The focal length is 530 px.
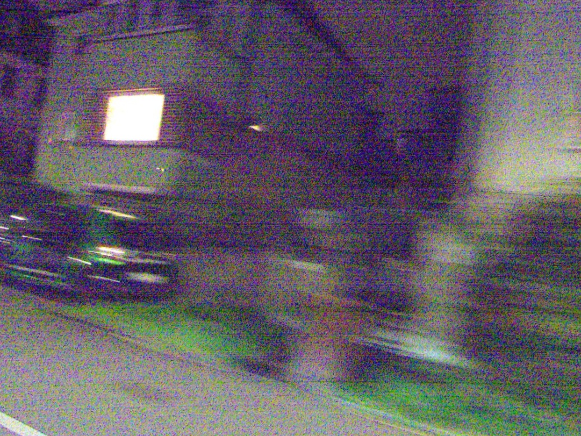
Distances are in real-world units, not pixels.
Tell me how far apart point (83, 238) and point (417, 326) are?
523cm

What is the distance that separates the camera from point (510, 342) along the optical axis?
4.63m

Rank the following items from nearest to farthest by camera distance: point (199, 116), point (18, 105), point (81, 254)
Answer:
point (81, 254)
point (199, 116)
point (18, 105)

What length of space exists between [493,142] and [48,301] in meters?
7.50

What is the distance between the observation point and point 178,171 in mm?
13011

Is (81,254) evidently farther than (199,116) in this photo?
No

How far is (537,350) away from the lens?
4385 millimetres

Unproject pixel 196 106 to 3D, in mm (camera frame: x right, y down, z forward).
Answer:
(-2309, -2648, 13397)

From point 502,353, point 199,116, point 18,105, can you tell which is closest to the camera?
point 502,353

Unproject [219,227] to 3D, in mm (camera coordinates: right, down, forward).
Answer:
(-1218, 169, 9282)

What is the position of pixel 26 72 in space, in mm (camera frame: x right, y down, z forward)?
(-12071, -6383, 25299)

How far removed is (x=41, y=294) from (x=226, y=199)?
3404mm

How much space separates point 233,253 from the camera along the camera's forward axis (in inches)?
351

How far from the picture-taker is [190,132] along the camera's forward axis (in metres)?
13.2

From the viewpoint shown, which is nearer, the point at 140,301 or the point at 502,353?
the point at 502,353

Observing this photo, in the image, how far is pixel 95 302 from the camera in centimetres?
784

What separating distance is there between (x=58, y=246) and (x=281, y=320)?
3.67m

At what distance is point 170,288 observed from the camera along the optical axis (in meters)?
9.01

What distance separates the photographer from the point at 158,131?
13.3 meters

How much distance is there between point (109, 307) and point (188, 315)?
113cm

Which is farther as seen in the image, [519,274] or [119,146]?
[119,146]

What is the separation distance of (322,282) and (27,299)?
4.59m

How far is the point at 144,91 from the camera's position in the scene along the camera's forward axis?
45.9 ft
